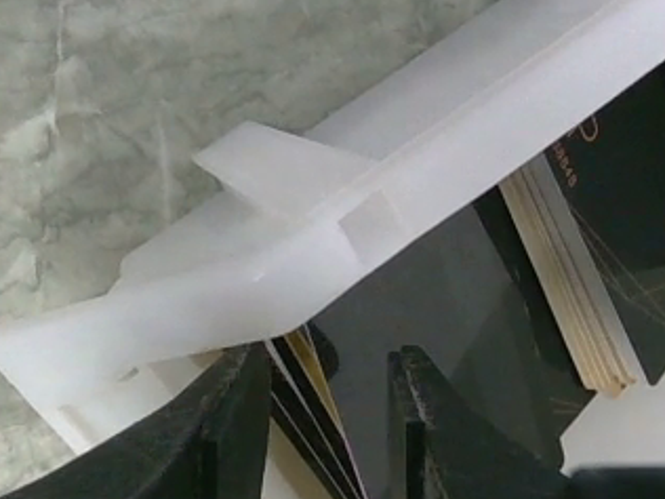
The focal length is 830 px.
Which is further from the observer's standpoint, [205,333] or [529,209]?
[529,209]

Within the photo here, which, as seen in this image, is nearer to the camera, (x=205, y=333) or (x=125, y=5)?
(x=205, y=333)

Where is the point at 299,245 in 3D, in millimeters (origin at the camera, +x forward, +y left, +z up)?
(104, 4, 0)

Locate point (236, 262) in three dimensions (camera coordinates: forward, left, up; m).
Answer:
(0.107, 0.012, -0.002)

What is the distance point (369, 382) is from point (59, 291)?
66mm

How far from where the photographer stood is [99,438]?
0.480ft

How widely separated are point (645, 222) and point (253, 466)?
0.110 m

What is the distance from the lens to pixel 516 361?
0.615ft

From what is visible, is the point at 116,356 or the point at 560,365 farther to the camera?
the point at 560,365

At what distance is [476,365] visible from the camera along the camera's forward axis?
18.1 centimetres

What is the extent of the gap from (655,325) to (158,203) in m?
0.117

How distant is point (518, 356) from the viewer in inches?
7.39

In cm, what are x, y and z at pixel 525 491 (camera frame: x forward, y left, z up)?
(7.8, -1.8, -2.3)

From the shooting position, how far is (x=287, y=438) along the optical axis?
0.565 ft

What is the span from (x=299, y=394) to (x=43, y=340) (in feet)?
0.198

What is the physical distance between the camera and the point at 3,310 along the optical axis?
16.9 centimetres

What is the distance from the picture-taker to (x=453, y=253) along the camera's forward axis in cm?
17.7

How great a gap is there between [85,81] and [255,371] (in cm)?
7.0

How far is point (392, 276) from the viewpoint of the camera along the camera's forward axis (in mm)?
168

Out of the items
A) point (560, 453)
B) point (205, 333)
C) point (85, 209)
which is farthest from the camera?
point (560, 453)

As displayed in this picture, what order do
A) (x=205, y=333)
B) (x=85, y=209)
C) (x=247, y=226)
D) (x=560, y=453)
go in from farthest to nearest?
(x=560, y=453)
(x=85, y=209)
(x=247, y=226)
(x=205, y=333)

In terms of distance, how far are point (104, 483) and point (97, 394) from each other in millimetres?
56

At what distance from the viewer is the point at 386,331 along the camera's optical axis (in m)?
0.169
